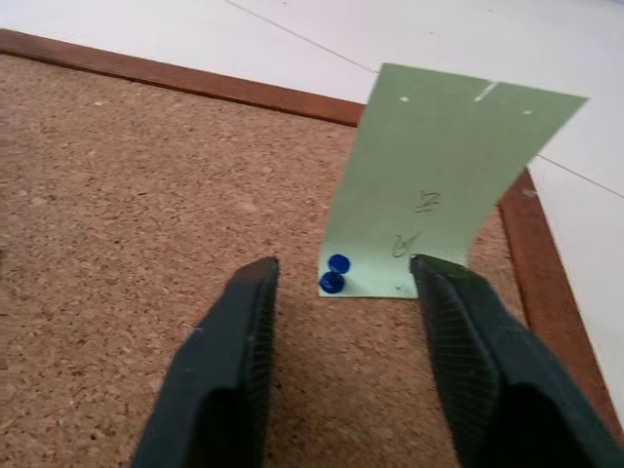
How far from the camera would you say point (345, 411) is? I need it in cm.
Roughly 9.2 centimeters from the viewpoint.
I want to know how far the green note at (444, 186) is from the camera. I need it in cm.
10.4 centimeters, roughly.
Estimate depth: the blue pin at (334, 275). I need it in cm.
Roughly 11.2 centimeters from the viewpoint.
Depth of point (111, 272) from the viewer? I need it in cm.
Roughly 10.6 centimeters from the viewpoint.
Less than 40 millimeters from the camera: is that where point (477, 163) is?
no
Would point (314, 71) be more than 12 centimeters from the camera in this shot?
yes
